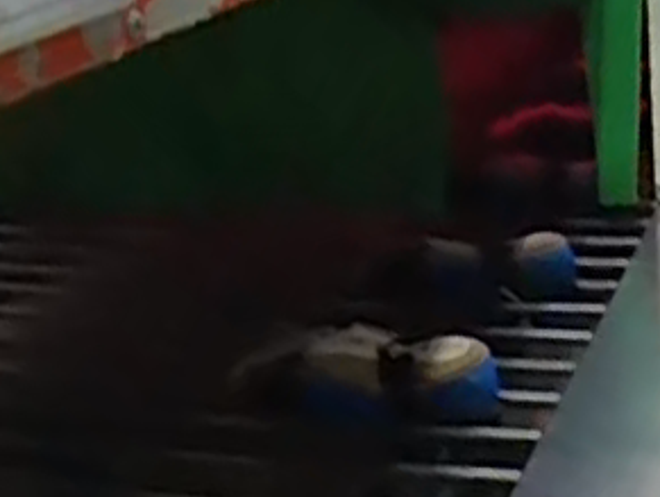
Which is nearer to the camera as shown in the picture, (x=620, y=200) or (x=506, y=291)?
(x=506, y=291)

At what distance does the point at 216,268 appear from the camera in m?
1.46

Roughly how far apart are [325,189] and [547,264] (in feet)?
1.10

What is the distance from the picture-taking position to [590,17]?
144.9 centimetres

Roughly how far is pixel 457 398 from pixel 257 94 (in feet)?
1.73

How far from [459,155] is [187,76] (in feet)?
1.31

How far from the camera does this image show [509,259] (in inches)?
52.76

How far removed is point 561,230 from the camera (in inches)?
57.54

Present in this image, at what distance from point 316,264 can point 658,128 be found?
41.4 cm

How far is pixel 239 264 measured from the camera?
1.46 m

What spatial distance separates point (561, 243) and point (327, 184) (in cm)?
32.1

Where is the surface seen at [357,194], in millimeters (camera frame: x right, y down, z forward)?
(32, -64, 1615)

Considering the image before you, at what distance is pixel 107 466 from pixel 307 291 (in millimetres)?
335

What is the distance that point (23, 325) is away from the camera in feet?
4.83

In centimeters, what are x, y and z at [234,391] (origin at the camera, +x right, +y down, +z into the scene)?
(-8.0, 12.1, 117.6)

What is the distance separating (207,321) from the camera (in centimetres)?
142.9

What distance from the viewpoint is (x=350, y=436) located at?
44.34 inches

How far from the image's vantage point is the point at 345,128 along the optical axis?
1573 millimetres

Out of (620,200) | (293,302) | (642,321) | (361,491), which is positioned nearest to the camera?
(361,491)

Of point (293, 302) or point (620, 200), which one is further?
point (620, 200)

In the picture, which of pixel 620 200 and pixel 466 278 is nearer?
pixel 466 278

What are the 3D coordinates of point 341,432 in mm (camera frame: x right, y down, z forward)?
(10, 151, 1132)

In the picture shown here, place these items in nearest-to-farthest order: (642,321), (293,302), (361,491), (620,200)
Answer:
(361,491) < (642,321) < (293,302) < (620,200)
